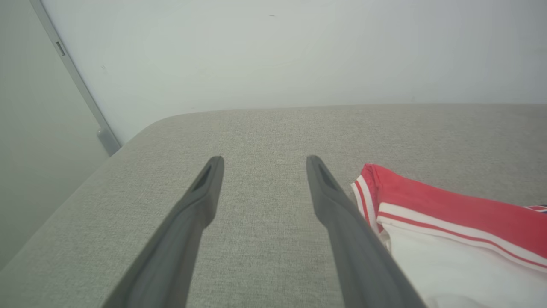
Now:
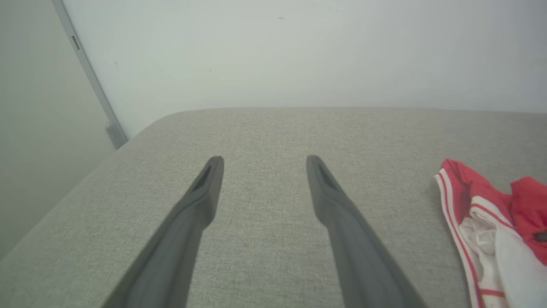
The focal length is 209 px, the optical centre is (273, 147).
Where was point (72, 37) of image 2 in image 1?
[57, 42]
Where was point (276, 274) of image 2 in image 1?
[273, 294]
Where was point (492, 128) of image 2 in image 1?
[493, 122]
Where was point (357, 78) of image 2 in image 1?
[352, 74]
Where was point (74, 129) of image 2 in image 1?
[65, 138]
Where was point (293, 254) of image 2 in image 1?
[290, 271]
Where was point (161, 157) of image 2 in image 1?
[151, 167]
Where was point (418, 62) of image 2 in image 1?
[414, 55]
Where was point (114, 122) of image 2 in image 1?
[106, 128]
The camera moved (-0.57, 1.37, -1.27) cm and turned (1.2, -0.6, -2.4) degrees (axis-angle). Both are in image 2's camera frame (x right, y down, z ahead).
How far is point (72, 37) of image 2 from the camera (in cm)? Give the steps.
In image 1: (57, 42)
Lens distortion: too large to triangulate
Depth ~ 58.3 cm
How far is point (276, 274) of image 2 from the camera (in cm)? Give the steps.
In image 1: (273, 294)
Lens distortion: small
Without the rotation = (273, 294) rotated by (-1.2, 0.6, 2.4) degrees = (269, 301)
Parallax in y = 301 - 274 = 27 px
Pixels from centre = 301 - 147 = 154 px
Depth = (focal length * move down - pixels from centre * move ahead) / parallax = (209 * 1.37 - 154 * (-1.27)) / 27 = (286.33 - (-195.58)) / 27 = 481.91 / 27 = 17.8 cm
